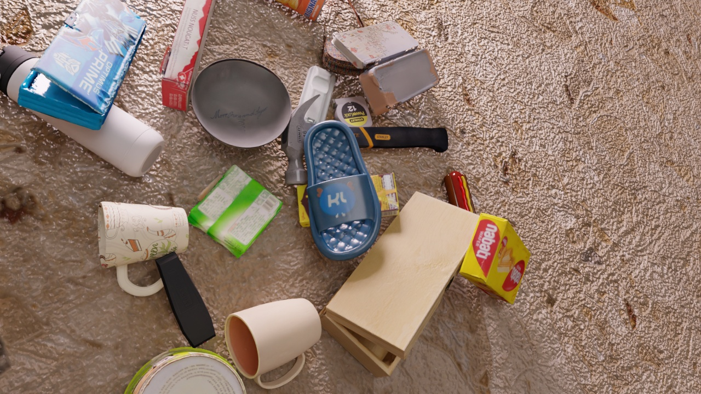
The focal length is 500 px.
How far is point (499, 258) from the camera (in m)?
0.74
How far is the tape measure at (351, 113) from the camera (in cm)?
85.9
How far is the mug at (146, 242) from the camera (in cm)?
63.5
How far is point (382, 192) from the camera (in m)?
0.74
